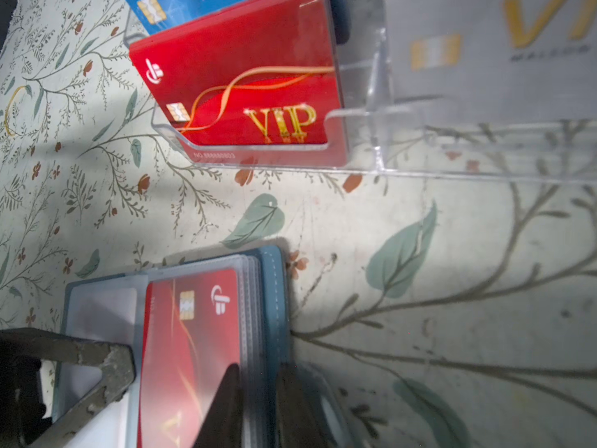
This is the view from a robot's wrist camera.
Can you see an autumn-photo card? no
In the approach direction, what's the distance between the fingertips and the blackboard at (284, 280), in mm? no blackboard in view
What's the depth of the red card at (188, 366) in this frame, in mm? 109 mm
